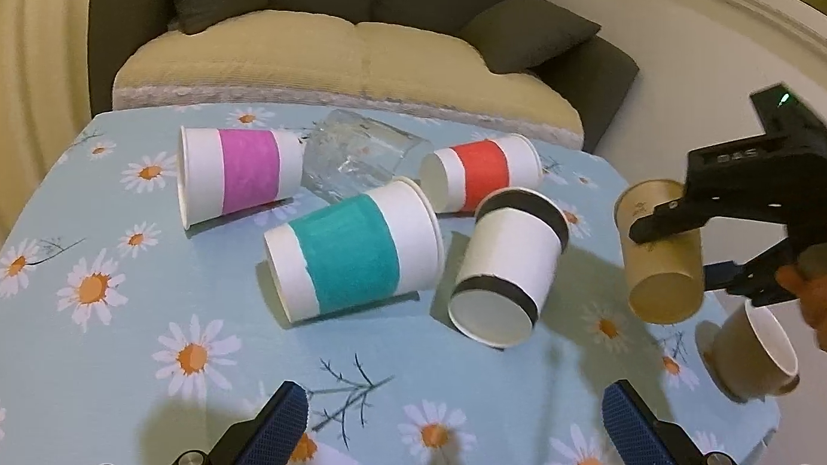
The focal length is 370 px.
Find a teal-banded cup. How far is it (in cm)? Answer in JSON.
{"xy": [351, 255], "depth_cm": 18.4}
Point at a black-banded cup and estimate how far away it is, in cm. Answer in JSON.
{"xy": [507, 271], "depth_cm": 21.1}
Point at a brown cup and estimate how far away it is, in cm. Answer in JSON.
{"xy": [748, 354], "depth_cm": 26.2}
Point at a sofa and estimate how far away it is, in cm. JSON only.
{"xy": [348, 43], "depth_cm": 69.8}
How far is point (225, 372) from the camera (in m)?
0.168
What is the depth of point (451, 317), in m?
0.233
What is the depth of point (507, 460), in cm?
19.1
